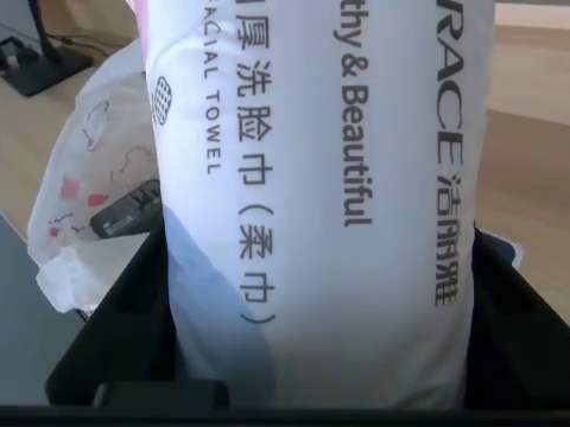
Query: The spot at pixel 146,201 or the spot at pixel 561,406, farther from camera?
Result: The spot at pixel 146,201.
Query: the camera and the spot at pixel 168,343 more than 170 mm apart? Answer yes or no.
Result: No.
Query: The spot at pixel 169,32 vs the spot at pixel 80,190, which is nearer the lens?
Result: The spot at pixel 169,32.
